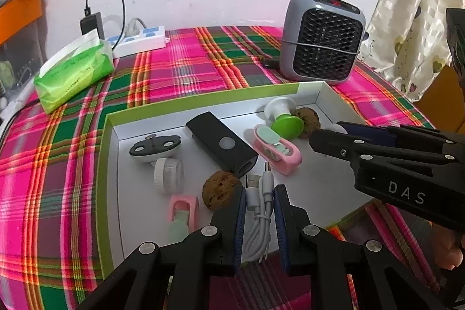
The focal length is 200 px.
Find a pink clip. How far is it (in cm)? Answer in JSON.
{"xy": [285, 162], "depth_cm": 16.4}
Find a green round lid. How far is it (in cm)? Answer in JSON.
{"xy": [287, 126], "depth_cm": 18.4}
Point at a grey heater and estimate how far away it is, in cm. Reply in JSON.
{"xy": [324, 28], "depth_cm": 22.6}
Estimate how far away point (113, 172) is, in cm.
13.7
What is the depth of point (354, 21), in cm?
22.0
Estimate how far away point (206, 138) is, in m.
0.16
